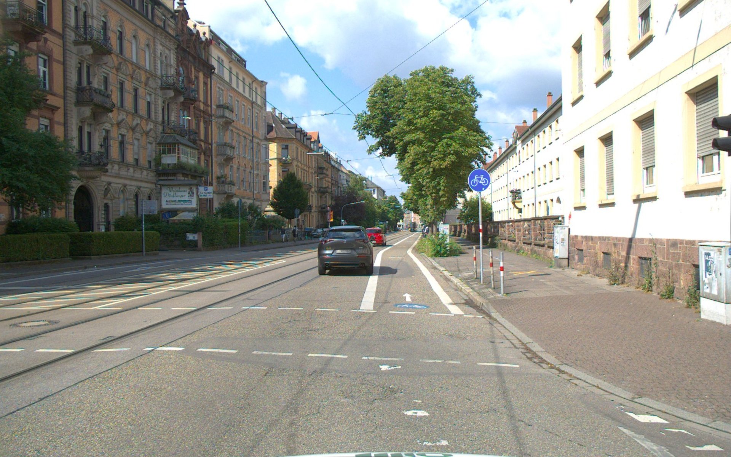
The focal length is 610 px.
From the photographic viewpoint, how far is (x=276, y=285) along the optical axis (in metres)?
16.2

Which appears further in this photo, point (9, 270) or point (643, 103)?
point (9, 270)

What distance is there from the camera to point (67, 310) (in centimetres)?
1109

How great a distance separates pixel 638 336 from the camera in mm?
8302

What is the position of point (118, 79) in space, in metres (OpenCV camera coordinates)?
(-17.93, -9.82, 43.59)

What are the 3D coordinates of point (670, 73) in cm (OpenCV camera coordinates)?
(551, -265, 1133)

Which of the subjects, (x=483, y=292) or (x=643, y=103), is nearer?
(x=643, y=103)

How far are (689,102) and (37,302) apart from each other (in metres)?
13.6

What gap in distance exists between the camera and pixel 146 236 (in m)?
34.8

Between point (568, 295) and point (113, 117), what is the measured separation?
3861cm

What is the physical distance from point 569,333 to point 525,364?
202 centimetres

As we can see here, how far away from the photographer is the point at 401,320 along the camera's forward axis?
33.5 feet

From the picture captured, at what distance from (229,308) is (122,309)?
7.35ft

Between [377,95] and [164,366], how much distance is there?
44.0m

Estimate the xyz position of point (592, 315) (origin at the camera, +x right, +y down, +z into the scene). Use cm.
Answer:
(361, 141, 1001)

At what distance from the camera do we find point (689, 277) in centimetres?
1041

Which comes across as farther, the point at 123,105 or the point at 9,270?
the point at 123,105

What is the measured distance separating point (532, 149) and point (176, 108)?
112 ft

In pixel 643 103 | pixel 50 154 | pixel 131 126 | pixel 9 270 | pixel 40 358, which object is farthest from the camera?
pixel 131 126

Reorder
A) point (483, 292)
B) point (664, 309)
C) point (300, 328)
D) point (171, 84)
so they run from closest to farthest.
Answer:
point (300, 328)
point (664, 309)
point (483, 292)
point (171, 84)

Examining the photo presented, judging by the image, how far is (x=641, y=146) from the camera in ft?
43.4

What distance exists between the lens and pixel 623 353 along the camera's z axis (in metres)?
7.46

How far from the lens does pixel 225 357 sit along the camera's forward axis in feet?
23.7
